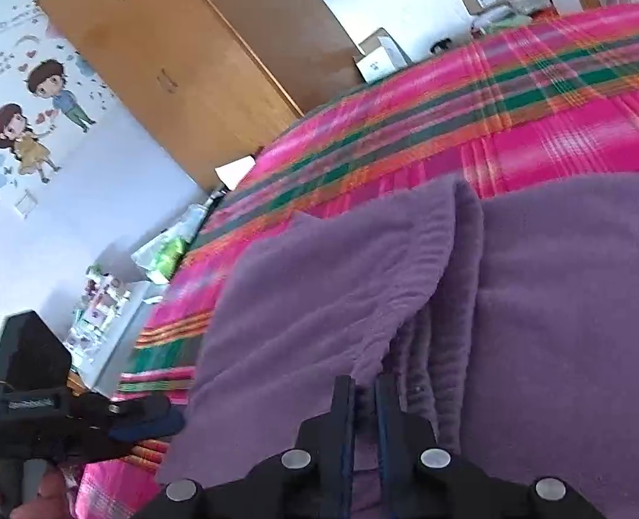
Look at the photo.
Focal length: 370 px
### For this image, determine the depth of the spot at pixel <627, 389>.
0.092m

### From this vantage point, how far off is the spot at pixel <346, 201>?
0.342m

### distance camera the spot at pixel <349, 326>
0.185m

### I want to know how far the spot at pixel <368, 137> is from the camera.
0.421m

